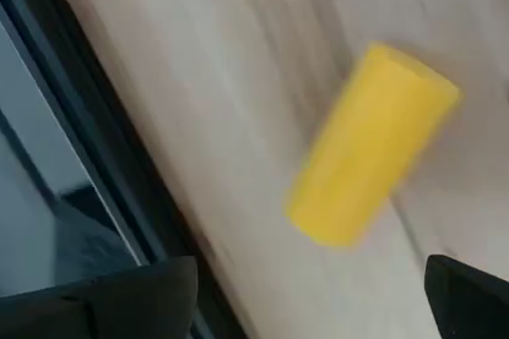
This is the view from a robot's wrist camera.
How far ahead of your fingertips is the yellow cylinder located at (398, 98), counting only the way the gripper faces? Give it in centimeters. No need to be exact. Number only.

1

Test item: indicate whether the yellow cylinder is located left or right of the gripper.

right

